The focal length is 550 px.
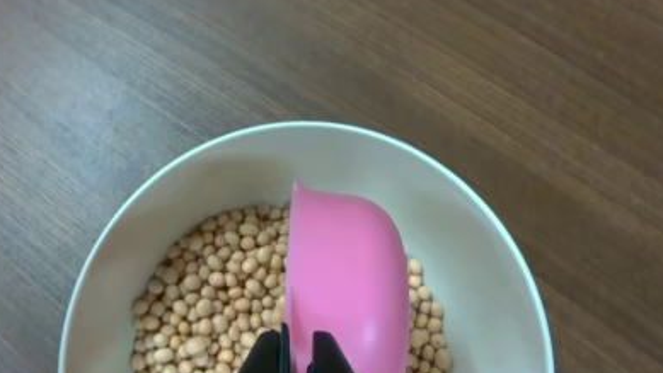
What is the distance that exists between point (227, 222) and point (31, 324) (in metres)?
0.130

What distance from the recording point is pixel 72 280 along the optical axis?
294 mm

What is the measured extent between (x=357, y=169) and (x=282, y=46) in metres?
0.149

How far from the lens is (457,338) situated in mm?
242

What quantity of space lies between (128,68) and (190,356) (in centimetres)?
19.8

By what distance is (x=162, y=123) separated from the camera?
32.8 centimetres

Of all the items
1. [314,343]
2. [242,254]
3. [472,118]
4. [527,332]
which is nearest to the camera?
[314,343]

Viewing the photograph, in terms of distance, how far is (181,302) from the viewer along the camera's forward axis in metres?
0.230

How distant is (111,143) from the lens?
12.68 inches

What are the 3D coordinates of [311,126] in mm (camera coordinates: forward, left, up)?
(219, 8, 24)

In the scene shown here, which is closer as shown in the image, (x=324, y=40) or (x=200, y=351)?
(x=200, y=351)

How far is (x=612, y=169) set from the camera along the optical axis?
1.097 feet

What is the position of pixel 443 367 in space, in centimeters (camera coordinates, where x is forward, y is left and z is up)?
(24.2, -4.7, -7.7)

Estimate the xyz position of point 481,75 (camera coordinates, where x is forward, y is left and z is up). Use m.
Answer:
(0.351, -0.094, 0.070)

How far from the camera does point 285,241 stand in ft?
0.821

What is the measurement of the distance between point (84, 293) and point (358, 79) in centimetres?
21.2

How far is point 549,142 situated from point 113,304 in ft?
0.850

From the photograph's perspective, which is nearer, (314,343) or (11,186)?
(314,343)

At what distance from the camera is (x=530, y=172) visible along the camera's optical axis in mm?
330

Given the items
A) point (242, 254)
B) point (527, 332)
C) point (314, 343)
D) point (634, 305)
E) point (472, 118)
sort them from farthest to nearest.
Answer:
point (472, 118)
point (634, 305)
point (242, 254)
point (527, 332)
point (314, 343)

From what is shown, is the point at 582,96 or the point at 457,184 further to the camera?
the point at 582,96

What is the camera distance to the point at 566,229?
1.049 feet

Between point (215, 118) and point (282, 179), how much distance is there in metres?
0.105
